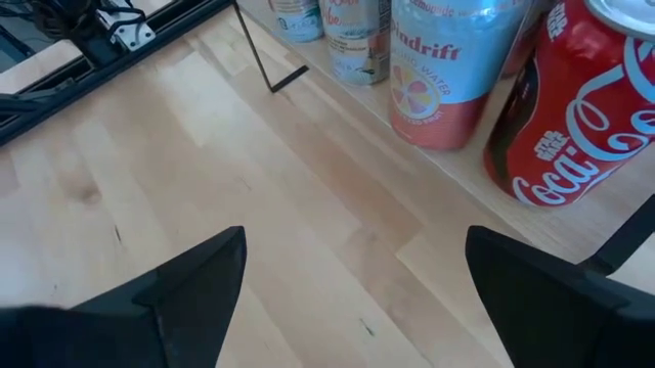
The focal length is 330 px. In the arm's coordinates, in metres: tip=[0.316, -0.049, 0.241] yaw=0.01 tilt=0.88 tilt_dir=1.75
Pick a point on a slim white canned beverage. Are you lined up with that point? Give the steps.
Slim white canned beverage: at (301, 34)
Where the gripper would land if lowered straight down: (387, 321)
Error right in the picture ≈ -0.053 m
Error up in the picture ≈ 0.231 m
Picture right, in the arm's axes = (cos(yaw), sin(yaw)) = (cos(0.01), sin(0.01)) = (1.000, 0.010)
Picture up, in the arm's axes = (-sin(yaw), cos(yaw)) = (-0.010, 1.000)
Move = error right × picture right + error up × picture up = -0.053 × (1.000, 0.010) + 0.231 × (-0.010, 1.000) = (-0.055, 0.230) m
Target = tip + move = (0.316, -0.049) + (-0.055, 0.230) = (0.261, 0.181) m
Distance to move = √((-0.055)² + 0.230²) = 0.236 m
Lined up (within 0.02 m)? 0.236 ≥ 0.02, so no
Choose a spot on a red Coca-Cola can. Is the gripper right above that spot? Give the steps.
Red Coca-Cola can: at (574, 128)
Where the gripper would land if lowered straight down: (387, 321)
Error right in the picture ≈ 0.093 m
Error up in the picture ≈ 0.052 m
Picture right, in the arm's axes = (cos(yaw), sin(yaw)) = (cos(0.01), sin(0.01)) = (1.000, 0.010)
Picture up, in the arm's axes = (-sin(yaw), cos(yaw)) = (-0.010, 1.000)
Move = error right × picture right + error up × picture up = 0.093 × (1.000, 0.010) + 0.052 × (-0.010, 1.000) = (0.092, 0.053) m
Target = tip + move = (0.316, -0.049) + (0.092, 0.053) = (0.408, 0.004) m
Distance to move = √(0.092² + 0.053²) = 0.106 m
Lined up (within 0.02 m)? 0.106 ≥ 0.02, so no
